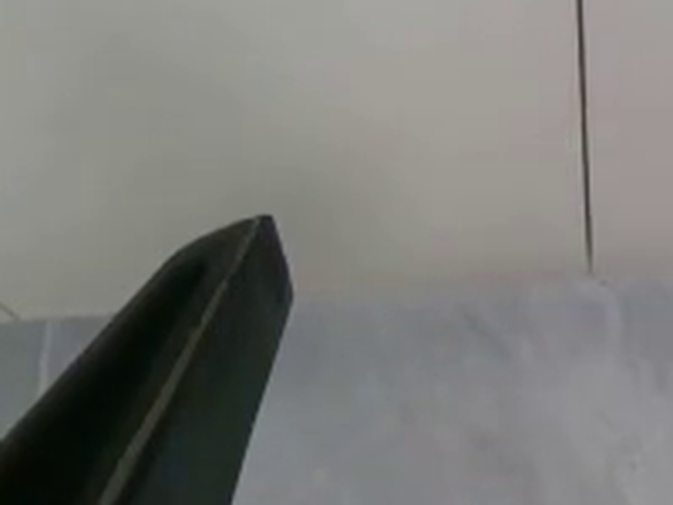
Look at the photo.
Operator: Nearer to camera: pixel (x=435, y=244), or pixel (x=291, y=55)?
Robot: Pixel (x=291, y=55).
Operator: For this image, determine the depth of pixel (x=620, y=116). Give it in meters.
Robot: ~0.513 m.
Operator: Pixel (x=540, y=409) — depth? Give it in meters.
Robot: ~0.792 m.
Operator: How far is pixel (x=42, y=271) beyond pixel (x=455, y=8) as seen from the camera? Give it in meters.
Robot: ~0.251 m.
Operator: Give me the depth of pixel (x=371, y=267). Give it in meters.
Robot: ~0.683 m.
